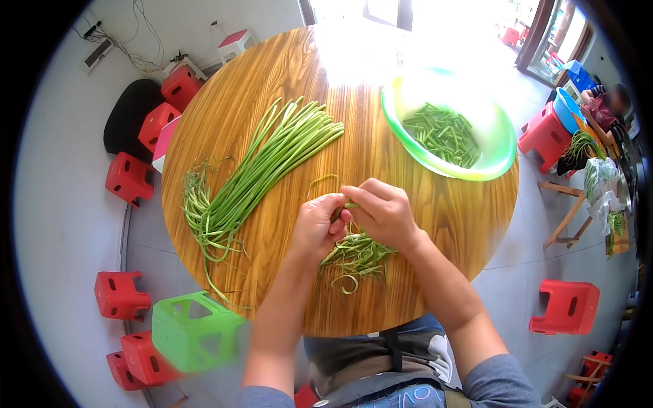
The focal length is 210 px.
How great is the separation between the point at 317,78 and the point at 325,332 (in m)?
0.610

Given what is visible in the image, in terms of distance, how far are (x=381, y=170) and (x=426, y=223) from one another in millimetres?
134

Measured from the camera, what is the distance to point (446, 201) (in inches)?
14.38

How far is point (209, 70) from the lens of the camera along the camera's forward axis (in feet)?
5.478

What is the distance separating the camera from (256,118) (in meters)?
0.484

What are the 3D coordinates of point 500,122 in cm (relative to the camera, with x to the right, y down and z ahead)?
(36.4, -19.0, 31.1)

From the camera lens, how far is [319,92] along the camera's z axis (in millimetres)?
481

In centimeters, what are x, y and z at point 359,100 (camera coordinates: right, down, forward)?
(6.6, -26.7, 45.8)

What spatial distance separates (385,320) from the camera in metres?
0.317

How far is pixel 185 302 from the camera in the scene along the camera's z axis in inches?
33.02

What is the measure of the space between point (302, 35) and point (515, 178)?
2.851 feet

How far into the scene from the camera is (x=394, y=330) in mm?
457

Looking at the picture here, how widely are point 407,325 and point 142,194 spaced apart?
5.947ft

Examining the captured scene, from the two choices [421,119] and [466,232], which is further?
[421,119]

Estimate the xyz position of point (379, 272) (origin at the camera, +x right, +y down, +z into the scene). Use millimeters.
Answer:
(81, 107, 341)

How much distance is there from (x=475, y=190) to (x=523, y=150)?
4.958 ft

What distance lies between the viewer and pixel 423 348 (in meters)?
0.405

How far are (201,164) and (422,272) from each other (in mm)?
557

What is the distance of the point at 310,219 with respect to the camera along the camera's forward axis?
281mm

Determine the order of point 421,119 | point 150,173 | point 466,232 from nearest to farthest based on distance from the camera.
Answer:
point 466,232
point 421,119
point 150,173

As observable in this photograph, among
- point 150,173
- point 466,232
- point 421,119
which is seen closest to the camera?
point 466,232

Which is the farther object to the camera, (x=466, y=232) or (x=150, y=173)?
(x=150, y=173)
